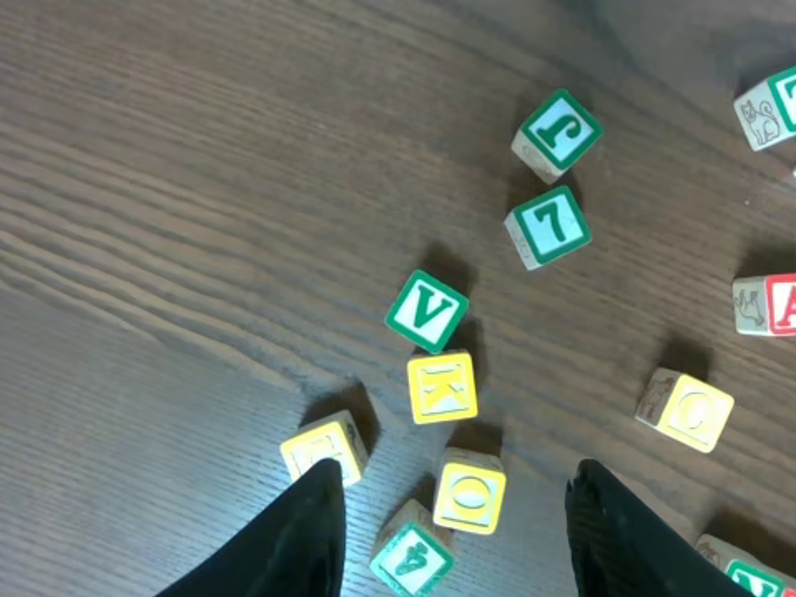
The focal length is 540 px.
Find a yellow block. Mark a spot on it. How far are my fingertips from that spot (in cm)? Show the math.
Where the fingertips would meet: at (447, 491), depth ≈ 9.5 cm
Yellow block: at (442, 391), depth ≈ 25.2 cm
Ahead = object depth - fingertip depth = 25.2 - 9.5 = 15.7 cm
Right of the fingertips ≈ -0.4 cm
Down from the fingertips ≈ 0.9 cm
Distance = √(ahead² + right² + down²) = √(15.7² + (-0.4)² + 0.9²) = 15.7 cm
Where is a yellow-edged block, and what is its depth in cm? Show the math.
Location: (472, 481)
Opposite edges: (437, 485), (502, 498)
Size in the image = √((502 - 437)² + (498 - 485)²) = 66 px
True size ≈ 3.1 cm
Distance = focal length × true size / size in the image = 540 × 3.1 / 66 = 25.4 cm
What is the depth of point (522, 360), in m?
0.285
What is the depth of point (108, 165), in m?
0.279
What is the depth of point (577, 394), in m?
0.285
